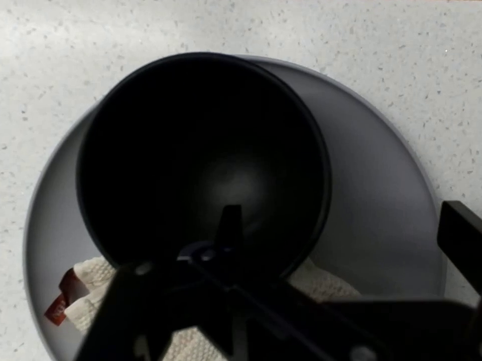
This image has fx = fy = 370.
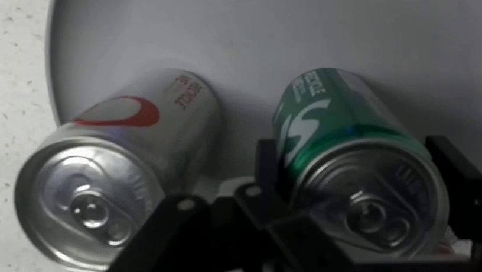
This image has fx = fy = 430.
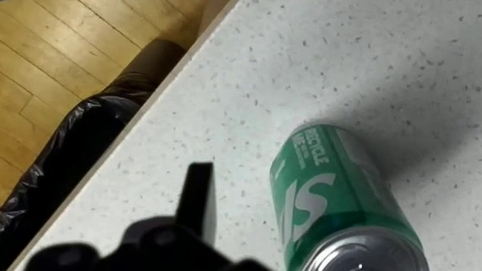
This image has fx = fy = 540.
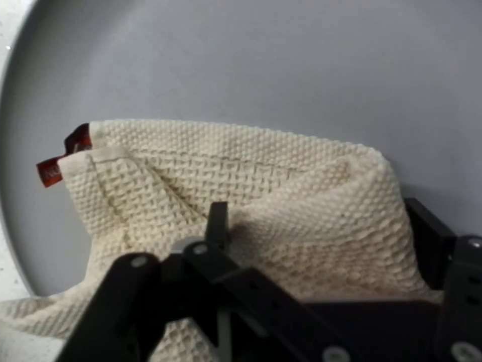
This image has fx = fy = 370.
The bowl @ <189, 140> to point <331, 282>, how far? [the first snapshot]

distance from the bowl @ <189, 140> to point <331, 282> is roughly 12.9 centimetres

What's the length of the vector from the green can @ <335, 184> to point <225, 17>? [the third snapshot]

A straight line from the green can @ <335, 184> to point <225, 17> would be 10.4 centimetres long.

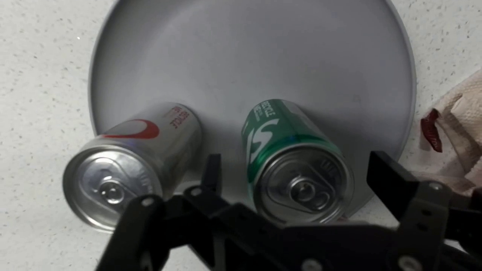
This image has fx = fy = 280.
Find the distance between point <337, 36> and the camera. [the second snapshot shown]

Looking through the camera, point <337, 36> is about 23.0 centimetres away.

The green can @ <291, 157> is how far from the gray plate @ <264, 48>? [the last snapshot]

From the gray plate @ <264, 48> to the green can @ <291, 157> it is 12.1 centimetres.

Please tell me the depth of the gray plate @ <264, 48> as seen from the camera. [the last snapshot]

The distance from the camera to the gray plate @ <264, 48> is 22.4 centimetres.

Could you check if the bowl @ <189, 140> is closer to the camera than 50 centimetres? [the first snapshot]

yes

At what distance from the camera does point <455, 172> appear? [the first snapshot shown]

The camera's distance to point <455, 172> comes out to 23.1 centimetres.

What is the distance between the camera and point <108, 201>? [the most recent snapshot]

From where the picture was taken, point <108, 201> is about 14.7 centimetres away.

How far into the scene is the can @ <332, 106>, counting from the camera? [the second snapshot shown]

The can @ <332, 106> appears at a camera distance of 16.0 centimetres.

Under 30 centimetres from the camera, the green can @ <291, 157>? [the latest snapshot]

yes

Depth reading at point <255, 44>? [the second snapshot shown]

Point <255, 44> lies at roughly 23.4 centimetres from the camera.

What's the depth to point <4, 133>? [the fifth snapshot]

From where the picture was taken, point <4, 133> is about 24.7 centimetres away.

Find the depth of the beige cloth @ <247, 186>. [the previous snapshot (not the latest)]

Seen from the camera, the beige cloth @ <247, 186> lies at a depth of 16.7 centimetres.

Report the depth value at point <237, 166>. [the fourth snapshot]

Looking through the camera, point <237, 166> is about 16.6 centimetres away.

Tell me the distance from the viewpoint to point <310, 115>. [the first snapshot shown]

Seen from the camera, point <310, 115> lies at a depth of 17.6 centimetres.

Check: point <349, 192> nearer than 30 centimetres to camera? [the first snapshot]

yes

